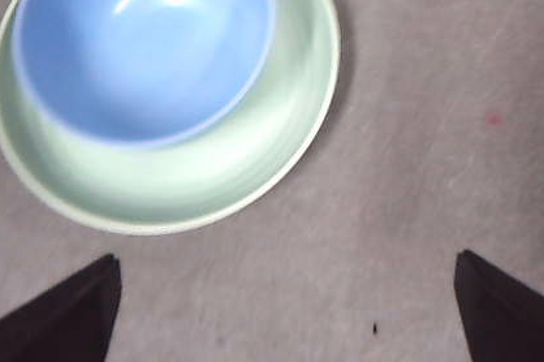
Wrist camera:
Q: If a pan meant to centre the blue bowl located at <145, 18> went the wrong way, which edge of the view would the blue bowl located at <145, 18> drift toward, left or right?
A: left
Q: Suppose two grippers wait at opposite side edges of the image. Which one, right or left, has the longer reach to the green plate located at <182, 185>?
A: right
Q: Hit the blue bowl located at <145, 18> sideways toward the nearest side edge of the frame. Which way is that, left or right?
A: left
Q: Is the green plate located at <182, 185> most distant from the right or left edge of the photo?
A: right
